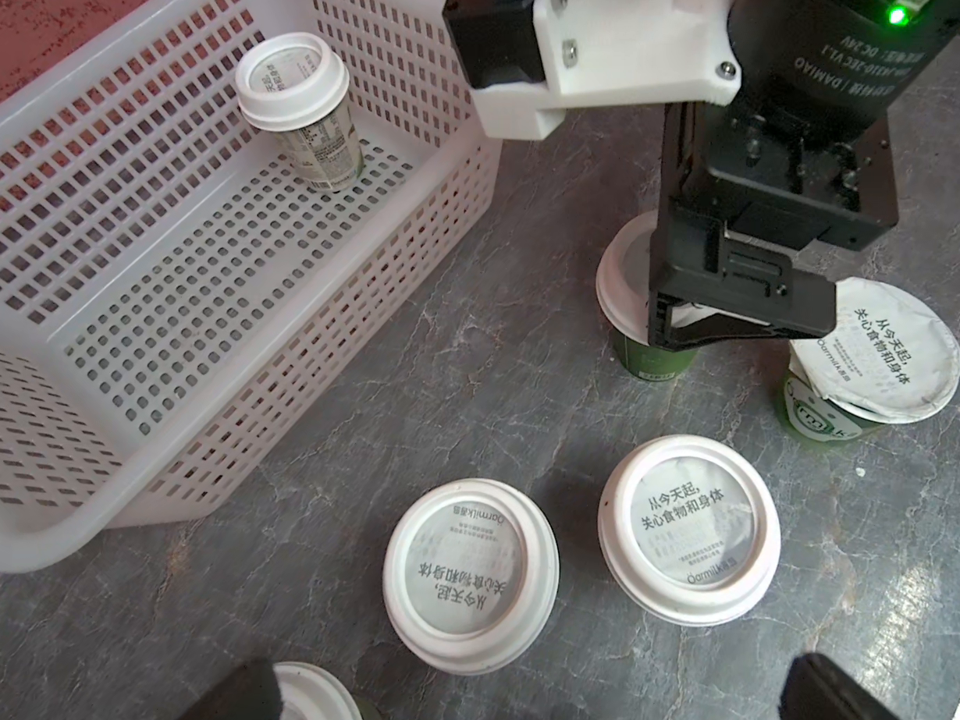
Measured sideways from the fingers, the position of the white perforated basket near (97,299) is 12.2in to the left.
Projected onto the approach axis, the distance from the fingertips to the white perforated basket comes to 11.7in.
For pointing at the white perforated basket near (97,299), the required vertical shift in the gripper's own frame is down.
